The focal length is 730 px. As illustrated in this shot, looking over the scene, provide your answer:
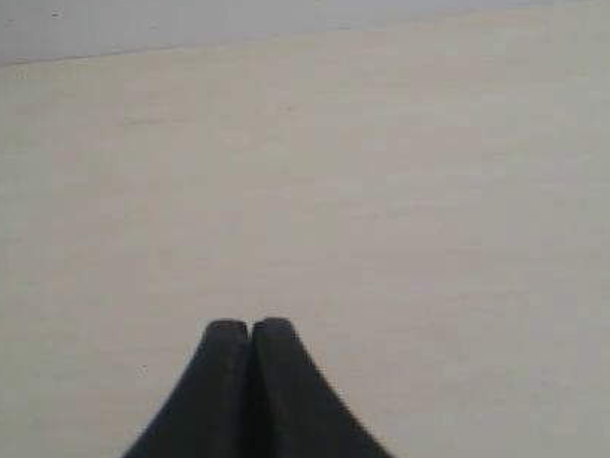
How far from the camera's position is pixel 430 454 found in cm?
32.8

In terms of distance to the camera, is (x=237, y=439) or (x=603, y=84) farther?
(x=603, y=84)

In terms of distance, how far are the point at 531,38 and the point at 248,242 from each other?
364mm

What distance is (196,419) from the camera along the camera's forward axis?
0.087 metres

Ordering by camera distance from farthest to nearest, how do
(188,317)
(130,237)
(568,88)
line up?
(568,88) > (130,237) > (188,317)

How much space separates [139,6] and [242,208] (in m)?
0.283

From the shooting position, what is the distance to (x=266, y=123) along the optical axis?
55.9 centimetres

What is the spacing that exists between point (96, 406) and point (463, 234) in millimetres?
228

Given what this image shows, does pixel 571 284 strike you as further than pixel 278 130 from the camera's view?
No

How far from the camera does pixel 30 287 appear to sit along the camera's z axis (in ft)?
1.369

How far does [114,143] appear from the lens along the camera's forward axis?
54.4 centimetres

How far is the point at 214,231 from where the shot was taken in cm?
45.4

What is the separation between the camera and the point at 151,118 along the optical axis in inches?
22.55

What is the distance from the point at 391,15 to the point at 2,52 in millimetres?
369

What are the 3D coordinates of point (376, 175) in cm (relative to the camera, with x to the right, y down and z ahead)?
(4.8, -3.6, 49.6)

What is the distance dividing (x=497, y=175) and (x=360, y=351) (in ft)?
0.591

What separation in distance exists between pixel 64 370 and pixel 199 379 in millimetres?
296

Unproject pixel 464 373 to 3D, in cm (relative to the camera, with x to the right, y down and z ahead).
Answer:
(7.4, 6.7, 36.3)

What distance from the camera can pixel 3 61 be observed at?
664 mm

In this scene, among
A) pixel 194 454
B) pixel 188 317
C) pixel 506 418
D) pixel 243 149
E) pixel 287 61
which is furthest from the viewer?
pixel 287 61

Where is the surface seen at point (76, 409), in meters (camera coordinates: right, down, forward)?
(-0.108, 0.085, 0.349)

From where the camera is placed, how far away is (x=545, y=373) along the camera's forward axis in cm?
36.2

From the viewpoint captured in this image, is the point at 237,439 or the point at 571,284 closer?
the point at 237,439
